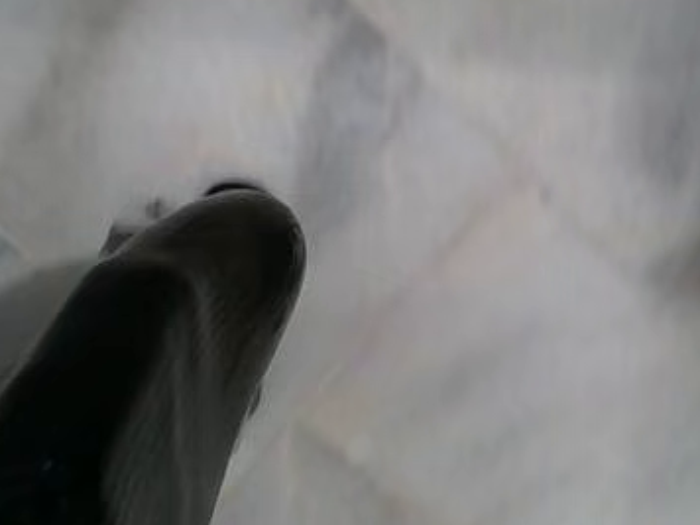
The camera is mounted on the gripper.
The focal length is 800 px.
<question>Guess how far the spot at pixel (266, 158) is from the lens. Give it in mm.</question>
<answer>623 mm.</answer>
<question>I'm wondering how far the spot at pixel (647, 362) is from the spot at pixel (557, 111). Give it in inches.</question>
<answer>8.9 in.</answer>
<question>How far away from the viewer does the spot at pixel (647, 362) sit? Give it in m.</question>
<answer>0.665 m.</answer>
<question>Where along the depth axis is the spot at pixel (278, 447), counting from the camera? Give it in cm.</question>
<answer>66.1 cm.</answer>
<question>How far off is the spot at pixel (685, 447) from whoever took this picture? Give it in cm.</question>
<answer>68.0 cm.</answer>
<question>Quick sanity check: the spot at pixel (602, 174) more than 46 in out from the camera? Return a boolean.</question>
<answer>False</answer>
